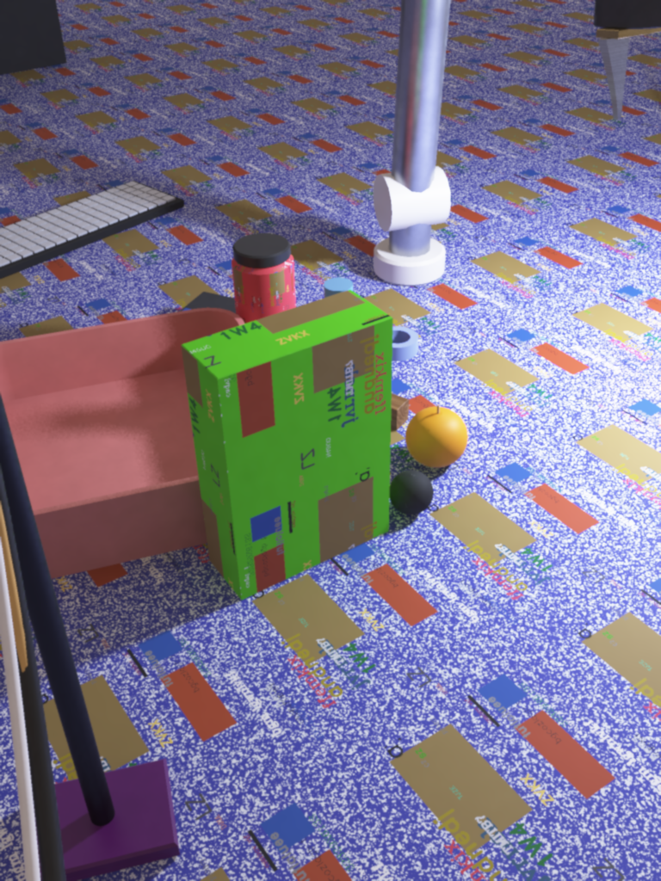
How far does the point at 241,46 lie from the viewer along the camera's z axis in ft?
7.713

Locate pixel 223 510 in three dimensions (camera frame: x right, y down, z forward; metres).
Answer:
(-0.088, 0.058, 0.780)

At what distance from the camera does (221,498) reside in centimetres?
77.3

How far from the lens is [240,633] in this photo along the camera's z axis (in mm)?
792

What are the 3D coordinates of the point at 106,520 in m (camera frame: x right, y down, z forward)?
(-0.197, 0.070, 0.832)

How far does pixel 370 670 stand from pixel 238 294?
48.8cm

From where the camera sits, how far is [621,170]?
5.314 ft

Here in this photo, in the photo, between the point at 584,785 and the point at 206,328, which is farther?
the point at 206,328

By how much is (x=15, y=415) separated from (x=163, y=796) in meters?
0.541

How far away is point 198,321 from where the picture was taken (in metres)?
1.098

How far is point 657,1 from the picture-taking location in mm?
665

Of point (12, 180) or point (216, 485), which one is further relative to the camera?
point (12, 180)

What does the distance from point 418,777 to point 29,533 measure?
350mm

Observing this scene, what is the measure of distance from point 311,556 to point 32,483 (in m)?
0.311

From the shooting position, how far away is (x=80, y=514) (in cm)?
81.9

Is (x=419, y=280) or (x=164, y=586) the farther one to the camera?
(x=419, y=280)

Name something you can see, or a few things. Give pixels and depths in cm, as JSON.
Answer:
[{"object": "box", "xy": [292, 437], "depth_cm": 75.9}, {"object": "ball", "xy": [410, 492], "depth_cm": 88.2}]

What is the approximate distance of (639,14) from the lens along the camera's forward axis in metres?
0.670
